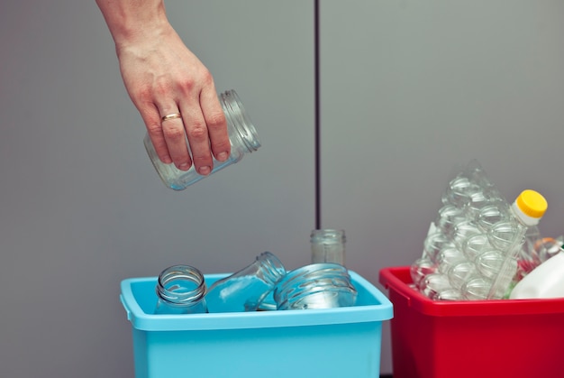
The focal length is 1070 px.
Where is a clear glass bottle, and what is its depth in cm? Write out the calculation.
Pixel: (236, 137)
Edges: (160, 179), (250, 119)
Size in pixels = √((250 - 160)² + (179 - 119)²) = 108 px
Actual size ≈ 12.2 cm
Distance = focal length · actual size / size in pixels = 1070 · 12.2 / 108 = 120.9 cm
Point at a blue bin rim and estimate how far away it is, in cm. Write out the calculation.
Pixel: (255, 317)
Edges: (128, 314), (390, 311)
Size in pixels = √((390 - 128)² + (314 - 311)²) = 262 px
Actual size ≈ 27.8 cm
Distance = focal length · actual size / size in pixels = 1070 · 27.8 / 262 = 113.5 cm
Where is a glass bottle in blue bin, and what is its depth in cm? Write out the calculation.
Pixel: (315, 288)
Edges: (274, 292), (352, 284)
Size in pixels = √((352 - 274)² + (292 - 284)²) = 78 px
Actual size ≈ 8.8 cm
Distance = focal length · actual size / size in pixels = 1070 · 8.8 / 78 = 120.7 cm
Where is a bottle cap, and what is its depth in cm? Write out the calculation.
Pixel: (531, 206)
Edges: (523, 191), (539, 218)
Size in pixels = √((539 - 523)² + (218 - 191)²) = 31 px
Actual size ≈ 3.8 cm
Distance = focal length · actual size / size in pixels = 1070 · 3.8 / 31 = 131.2 cm
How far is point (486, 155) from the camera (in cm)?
148.4
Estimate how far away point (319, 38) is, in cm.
143.5
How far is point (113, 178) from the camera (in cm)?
140.8
